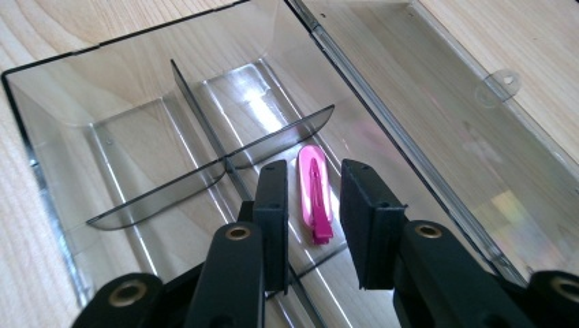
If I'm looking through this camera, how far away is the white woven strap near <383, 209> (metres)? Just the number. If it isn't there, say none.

none

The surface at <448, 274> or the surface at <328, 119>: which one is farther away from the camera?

surface at <328, 119>

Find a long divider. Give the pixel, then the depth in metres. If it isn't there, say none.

<206, 127>, 0.153 m

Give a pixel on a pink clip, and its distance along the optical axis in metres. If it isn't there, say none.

<313, 194>, 0.147 m

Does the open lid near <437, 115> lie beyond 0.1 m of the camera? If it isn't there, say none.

yes

